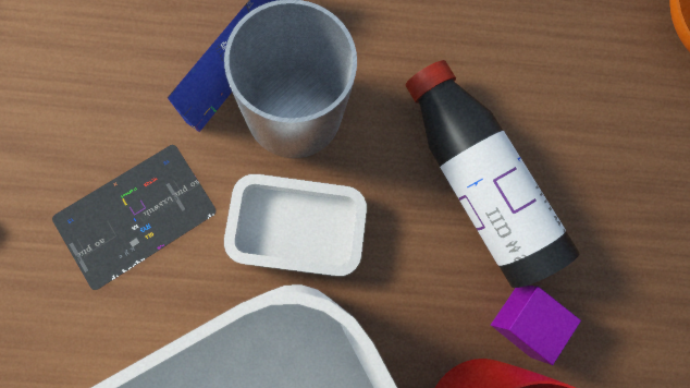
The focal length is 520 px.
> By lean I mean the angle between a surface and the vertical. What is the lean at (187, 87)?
~12°
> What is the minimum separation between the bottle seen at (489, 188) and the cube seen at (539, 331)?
~0.4 cm
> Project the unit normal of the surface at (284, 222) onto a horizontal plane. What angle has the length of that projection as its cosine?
~90°
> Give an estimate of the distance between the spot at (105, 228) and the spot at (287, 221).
~11.2 cm
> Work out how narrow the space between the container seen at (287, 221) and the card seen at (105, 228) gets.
~1.1 cm
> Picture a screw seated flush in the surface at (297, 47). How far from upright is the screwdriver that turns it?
~89°
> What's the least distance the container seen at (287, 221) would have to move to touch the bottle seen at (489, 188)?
~5.2 cm
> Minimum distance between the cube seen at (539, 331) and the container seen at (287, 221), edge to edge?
~9.2 cm
